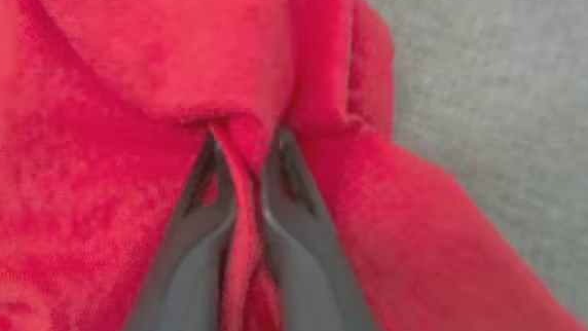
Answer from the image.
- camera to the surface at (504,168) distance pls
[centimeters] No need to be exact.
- Its depth is about 14 cm.
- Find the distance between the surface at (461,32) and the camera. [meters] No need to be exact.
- Roughly 0.14 m.
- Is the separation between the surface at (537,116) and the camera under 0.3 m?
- yes
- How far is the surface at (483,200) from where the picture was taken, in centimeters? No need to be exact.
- Around 14 cm.
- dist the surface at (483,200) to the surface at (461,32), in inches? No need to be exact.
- About 2 in.
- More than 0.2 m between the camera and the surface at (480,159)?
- no
